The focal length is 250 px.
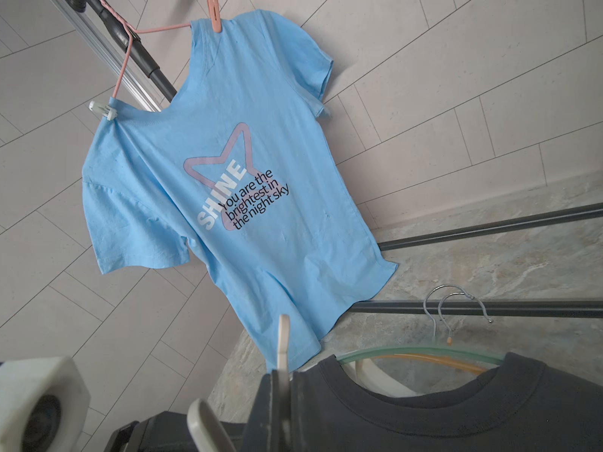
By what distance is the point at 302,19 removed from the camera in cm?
47.7

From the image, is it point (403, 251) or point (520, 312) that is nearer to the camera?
point (520, 312)

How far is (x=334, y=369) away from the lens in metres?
0.323

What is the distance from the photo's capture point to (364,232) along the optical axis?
0.582 meters

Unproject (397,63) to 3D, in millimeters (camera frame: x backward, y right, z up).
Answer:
(-472, 166, 265)

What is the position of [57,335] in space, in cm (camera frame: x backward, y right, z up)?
(-48.8, -51.2, -21.4)

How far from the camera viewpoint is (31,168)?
1.677ft

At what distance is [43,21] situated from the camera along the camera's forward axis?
0.575m

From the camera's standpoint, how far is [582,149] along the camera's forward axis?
1.526 feet

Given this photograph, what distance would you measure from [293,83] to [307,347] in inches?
19.06

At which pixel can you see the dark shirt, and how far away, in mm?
(522, 411), 208 mm

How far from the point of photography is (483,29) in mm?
416

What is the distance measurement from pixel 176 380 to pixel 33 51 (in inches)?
31.50

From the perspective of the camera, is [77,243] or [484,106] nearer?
[484,106]

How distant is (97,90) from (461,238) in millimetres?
910

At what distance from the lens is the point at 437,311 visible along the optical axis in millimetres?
442

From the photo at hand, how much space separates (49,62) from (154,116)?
16.45 inches
